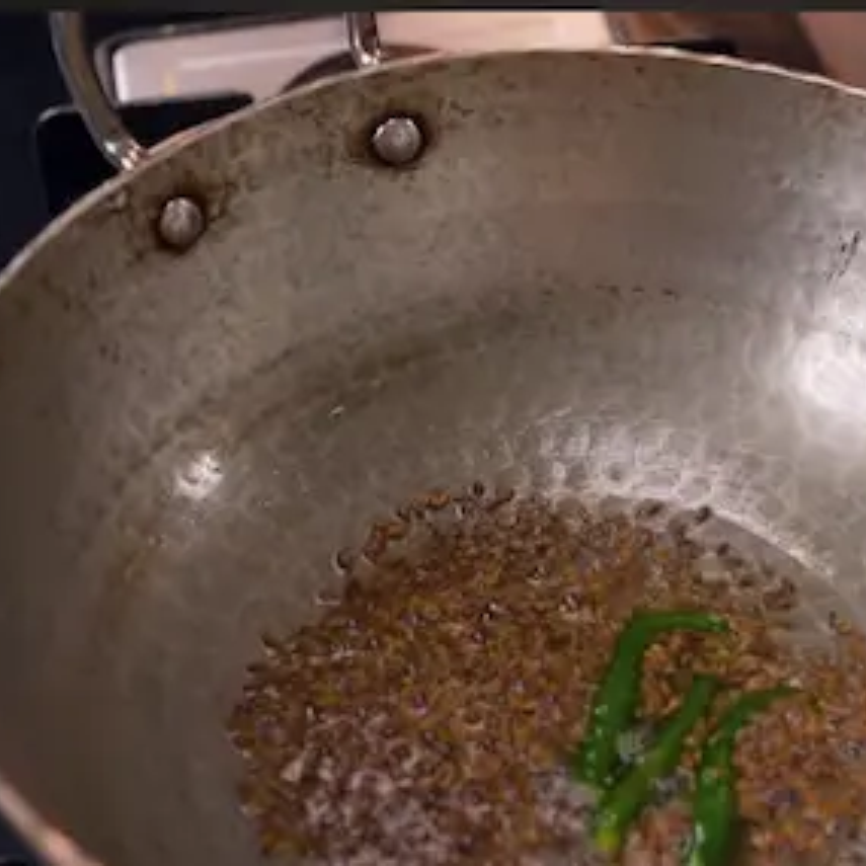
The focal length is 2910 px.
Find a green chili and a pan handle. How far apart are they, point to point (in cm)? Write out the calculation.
Green chili: pixel (627, 688), depth ≈ 69.8 cm
Pan handle: pixel (107, 110), depth ≈ 73.3 cm
Gap across the image ≈ 19.2 cm
Depth gap = 73.3 − 69.8 = 3.5 cm
Straight-line distance = √(gap across the image² + depth gap²) = √(19.2² + 3.5²) = 19.5 cm
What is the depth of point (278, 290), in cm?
74.5
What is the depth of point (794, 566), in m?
0.736
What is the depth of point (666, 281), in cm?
76.1
